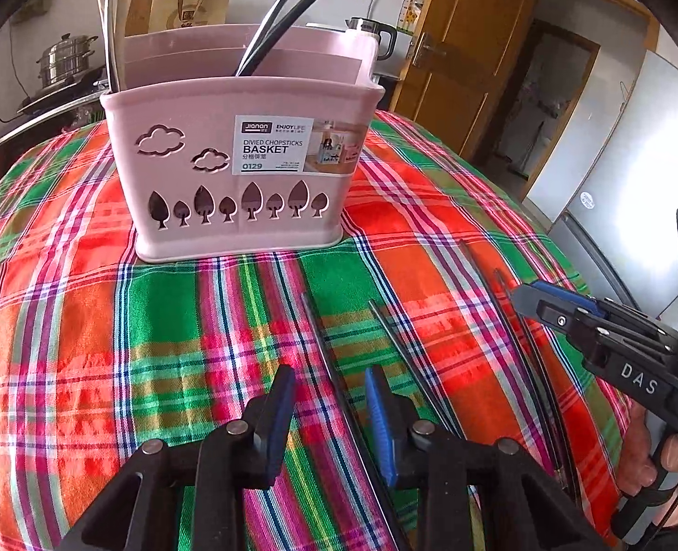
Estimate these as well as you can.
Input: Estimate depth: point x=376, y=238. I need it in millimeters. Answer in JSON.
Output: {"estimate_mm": 209}
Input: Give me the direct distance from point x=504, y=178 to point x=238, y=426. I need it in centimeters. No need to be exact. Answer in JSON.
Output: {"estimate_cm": 346}
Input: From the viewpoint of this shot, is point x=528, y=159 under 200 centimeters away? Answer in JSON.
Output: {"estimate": false}
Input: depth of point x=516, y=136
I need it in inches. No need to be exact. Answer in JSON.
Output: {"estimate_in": 108}
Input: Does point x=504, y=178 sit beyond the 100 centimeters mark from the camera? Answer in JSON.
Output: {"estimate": true}
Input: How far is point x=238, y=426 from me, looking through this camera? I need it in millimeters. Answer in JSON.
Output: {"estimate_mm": 74}
